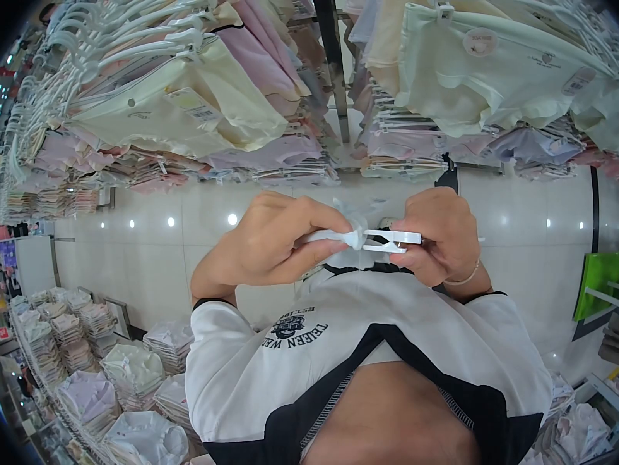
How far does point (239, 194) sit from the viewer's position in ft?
5.045

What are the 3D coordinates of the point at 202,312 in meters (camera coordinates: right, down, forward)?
(-0.133, 0.098, 0.261)

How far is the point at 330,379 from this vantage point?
17.2 cm

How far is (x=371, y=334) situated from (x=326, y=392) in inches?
2.85

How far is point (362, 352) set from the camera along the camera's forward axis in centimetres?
19.1

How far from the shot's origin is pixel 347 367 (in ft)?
0.593

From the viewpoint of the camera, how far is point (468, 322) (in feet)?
0.673

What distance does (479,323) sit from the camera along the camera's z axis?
0.652ft

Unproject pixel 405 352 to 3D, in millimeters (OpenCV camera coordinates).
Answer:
(84, 106, 178)

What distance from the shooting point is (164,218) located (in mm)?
1472

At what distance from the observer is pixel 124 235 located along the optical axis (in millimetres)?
1612

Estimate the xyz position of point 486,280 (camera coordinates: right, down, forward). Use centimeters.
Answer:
(24.8, 6.7, 26.0)

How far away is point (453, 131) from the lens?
27.6 centimetres
